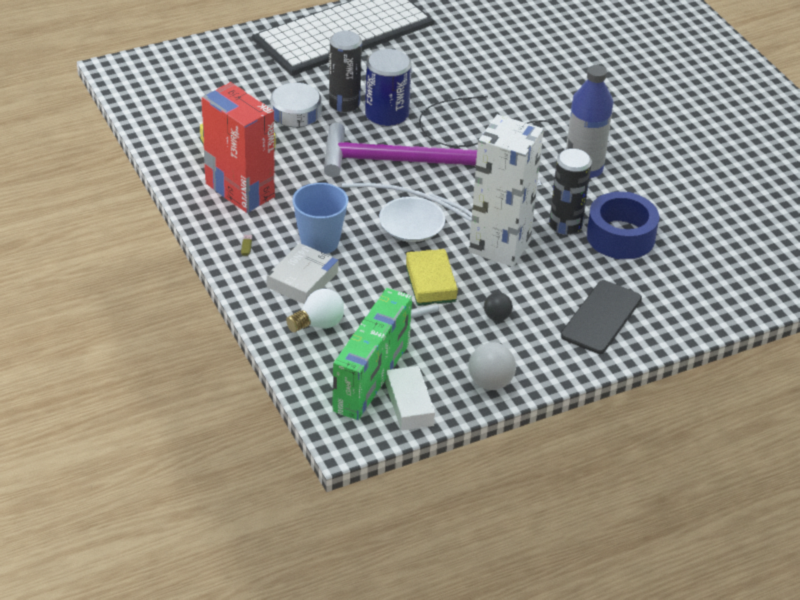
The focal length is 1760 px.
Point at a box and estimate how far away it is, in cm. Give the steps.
Position in the image: (238, 147)
Edges: (236, 86), (242, 209)
Size in the image = sqrt((242 - 236)^2 + (209 - 86)^2) = 123 px
Physical size: about 19.2 cm
Depth = focal length * physical size / size in the image = 1760 * 19.2 / 123 = 274.7 cm
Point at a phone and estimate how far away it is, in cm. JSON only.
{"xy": [601, 317], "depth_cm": 259.4}
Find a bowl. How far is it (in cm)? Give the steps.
Position in the image: (412, 219)
Edges: (380, 219), (444, 219)
Size in the image = 444 - 380 = 64 px
Physical size: about 9.9 cm
Depth = focal length * physical size / size in the image = 1760 * 9.9 / 64 = 272.2 cm
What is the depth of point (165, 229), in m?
3.75
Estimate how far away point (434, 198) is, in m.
2.79
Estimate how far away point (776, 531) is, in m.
3.20
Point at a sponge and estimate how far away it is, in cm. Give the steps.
Position in the image: (431, 277)
Edges: (411, 282), (451, 271)
Size in the image = sqrt((451 - 411)^2 + (282 - 271)^2) = 41 px
Physical size: about 6.3 cm
Depth = focal length * physical size / size in the image = 1760 * 6.3 / 41 = 270.4 cm
